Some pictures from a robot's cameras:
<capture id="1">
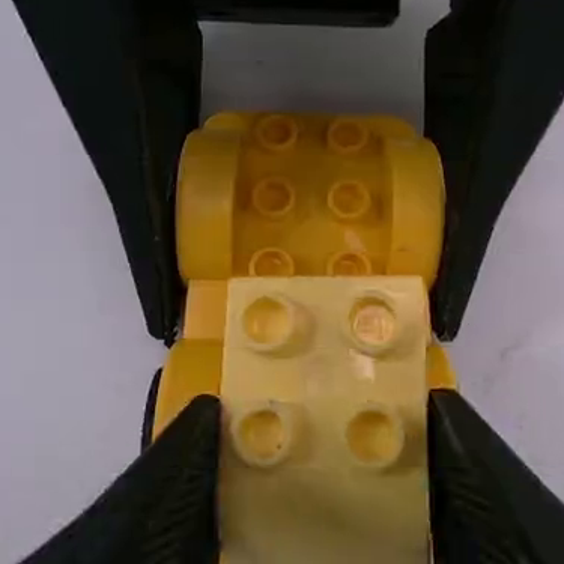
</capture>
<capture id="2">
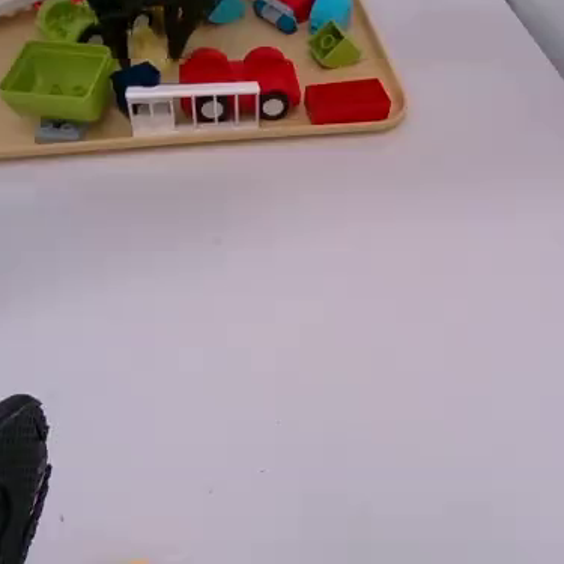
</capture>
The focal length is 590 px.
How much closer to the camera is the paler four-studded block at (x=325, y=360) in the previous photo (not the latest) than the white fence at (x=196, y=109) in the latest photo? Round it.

14 inches

